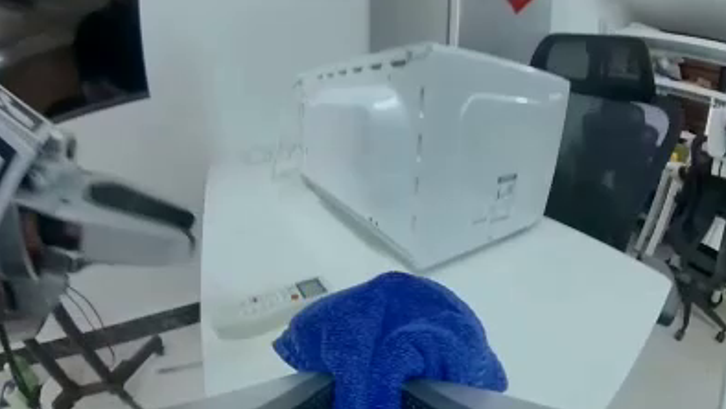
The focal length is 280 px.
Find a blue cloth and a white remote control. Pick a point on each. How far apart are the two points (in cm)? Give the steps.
Blue cloth: pixel (393, 330), depth ≈ 10.8 cm
White remote control: pixel (258, 314), depth ≈ 25.7 cm
Offset in the image plane ≈ 12.7 cm
Depth offset = 25.7 - 10.8 = 14.9 cm
Distance = sqrt(offset in the image plane^2 + depth offset^2) = sqrt(12.7^2 + 14.9^2) = 19.6 cm
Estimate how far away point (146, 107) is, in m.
0.789
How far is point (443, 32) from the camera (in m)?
0.706
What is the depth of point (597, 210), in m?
0.641
